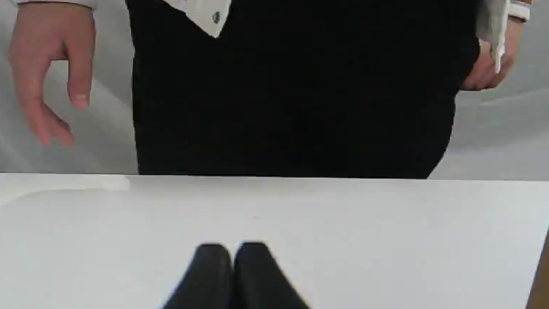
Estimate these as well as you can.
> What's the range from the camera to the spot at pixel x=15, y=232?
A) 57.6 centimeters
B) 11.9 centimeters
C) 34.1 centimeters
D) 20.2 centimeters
A
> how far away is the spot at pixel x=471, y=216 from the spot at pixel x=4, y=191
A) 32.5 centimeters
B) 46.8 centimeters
B
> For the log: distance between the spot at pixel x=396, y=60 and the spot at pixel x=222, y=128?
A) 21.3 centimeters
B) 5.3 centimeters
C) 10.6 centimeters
A
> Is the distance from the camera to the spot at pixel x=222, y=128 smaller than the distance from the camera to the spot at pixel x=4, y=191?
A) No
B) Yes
A
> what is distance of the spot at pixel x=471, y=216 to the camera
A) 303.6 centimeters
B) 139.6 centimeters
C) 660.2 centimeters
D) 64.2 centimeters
D
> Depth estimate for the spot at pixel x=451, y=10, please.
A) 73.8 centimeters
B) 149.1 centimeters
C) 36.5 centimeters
A
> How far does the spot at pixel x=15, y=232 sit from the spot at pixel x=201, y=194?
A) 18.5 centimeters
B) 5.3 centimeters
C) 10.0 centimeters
A
